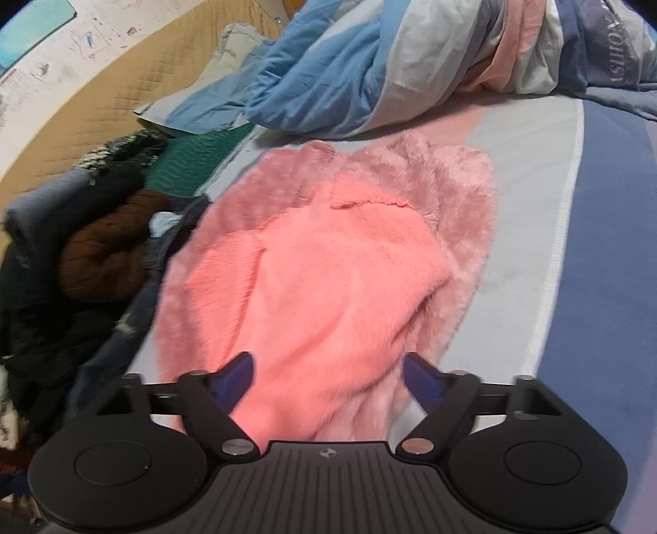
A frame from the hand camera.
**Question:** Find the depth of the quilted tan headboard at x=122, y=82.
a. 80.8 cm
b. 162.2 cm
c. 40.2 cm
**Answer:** a

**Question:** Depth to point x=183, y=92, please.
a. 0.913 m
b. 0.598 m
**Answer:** a

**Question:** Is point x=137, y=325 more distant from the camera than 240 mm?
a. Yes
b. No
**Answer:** a

